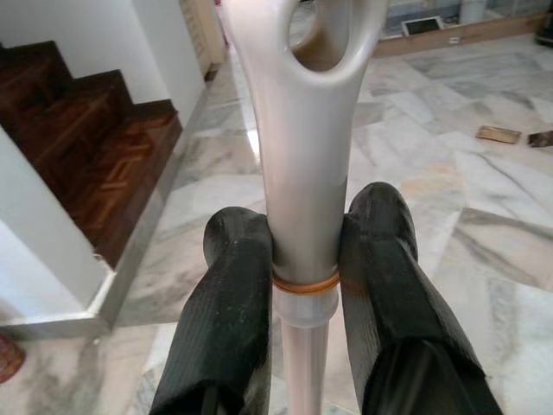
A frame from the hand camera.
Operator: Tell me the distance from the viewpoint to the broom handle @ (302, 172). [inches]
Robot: 3 in
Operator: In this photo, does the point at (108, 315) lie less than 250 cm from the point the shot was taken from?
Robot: yes
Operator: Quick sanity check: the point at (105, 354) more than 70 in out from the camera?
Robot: no
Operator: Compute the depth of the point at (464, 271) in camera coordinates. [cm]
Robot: 96 cm
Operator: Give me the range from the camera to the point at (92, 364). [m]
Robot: 0.97 m
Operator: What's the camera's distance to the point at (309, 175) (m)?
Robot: 0.08 m
